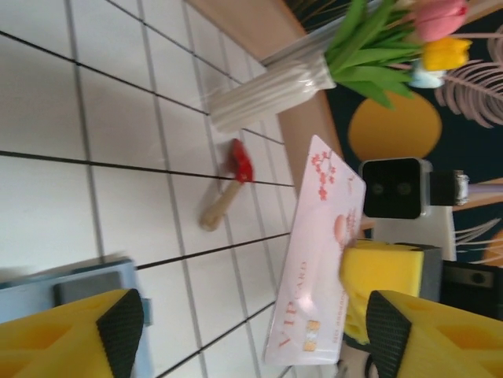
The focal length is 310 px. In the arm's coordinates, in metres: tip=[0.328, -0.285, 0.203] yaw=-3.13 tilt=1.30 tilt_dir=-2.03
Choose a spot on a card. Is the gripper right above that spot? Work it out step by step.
Card: pixel (314, 261)
Where the gripper would land: left of the picture
Offset right in the picture ≈ 0.030 m
Offset up in the picture ≈ 0.021 m
Picture right, in the arm's axes = (cos(yaw), sin(yaw)) = (cos(-3.13), sin(-3.13)) = (-1.000, -0.012)
Picture up, in the arm's axes = (-sin(yaw), cos(yaw)) = (0.012, -1.000)
Move = offset right · picture right + offset up · picture up = 0.030 · (-1.000, -0.012) + 0.021 · (0.012, -1.000) = (-0.030, -0.021) m
New position = tip + move = (0.328, -0.285) + (-0.030, -0.021) = (0.298, -0.306) m
Length of the move = √((-0.030)² + (-0.021)²) = 0.037 m
Lined up (within 0.02 m)? 0.037 ≥ 0.02, so no
